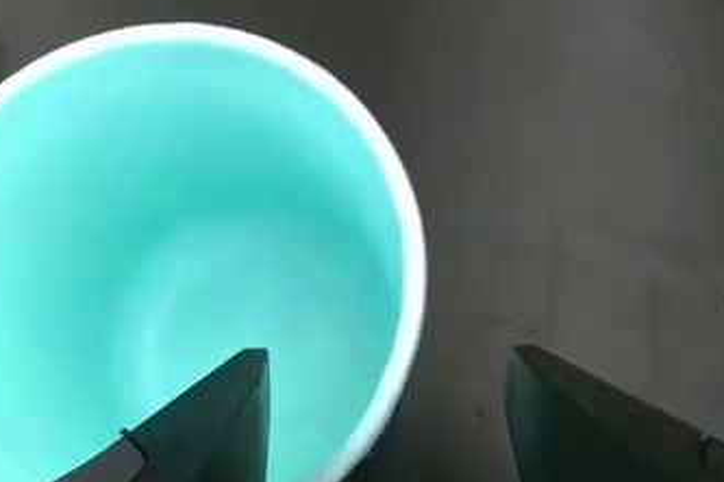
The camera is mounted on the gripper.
Along the approach direction, how far is the turquoise mug past the fingertips, in m? Round it.

Around 0.07 m to go.

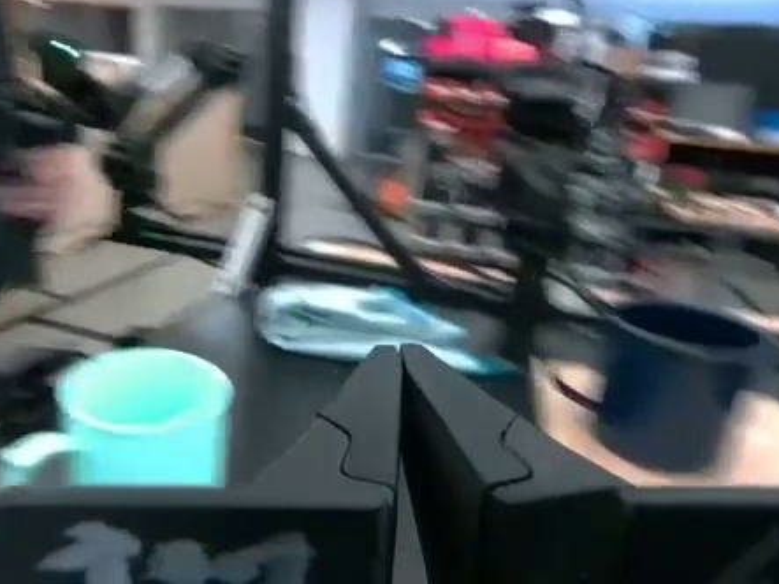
Along the approach direction, how far is the navy mug located at (683, 352) past the fingertips, in m? Round it.

Around 0.20 m to go.

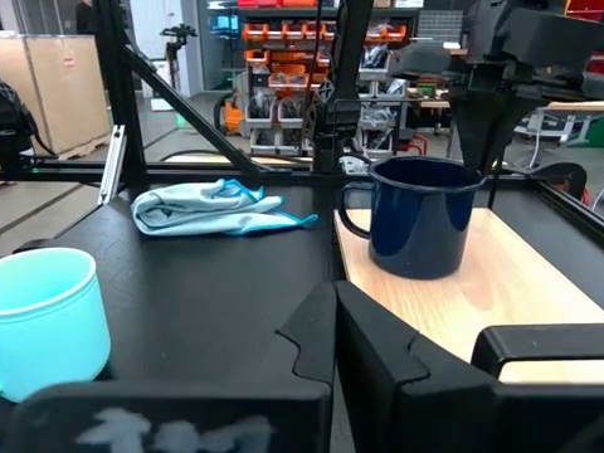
Along the approach direction, how far is the navy mug past the fingertips, in m? Round it.

Around 0.23 m to go.

